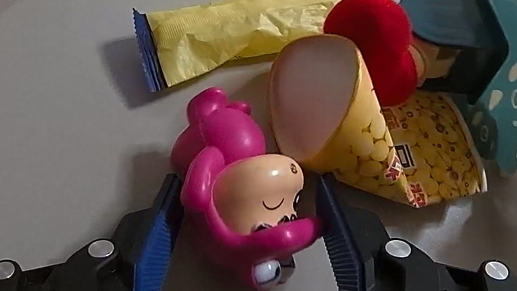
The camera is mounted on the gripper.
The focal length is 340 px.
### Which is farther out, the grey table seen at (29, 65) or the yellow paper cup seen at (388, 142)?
The grey table

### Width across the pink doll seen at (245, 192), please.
Roughly 3.6 centimetres

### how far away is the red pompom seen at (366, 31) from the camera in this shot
Roughly 11.3 centimetres

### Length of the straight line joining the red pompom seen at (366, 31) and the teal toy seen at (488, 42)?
Roughly 5.8 centimetres

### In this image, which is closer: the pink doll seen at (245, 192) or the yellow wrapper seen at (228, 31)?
The pink doll

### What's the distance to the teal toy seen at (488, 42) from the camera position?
Roughly 11.5 centimetres

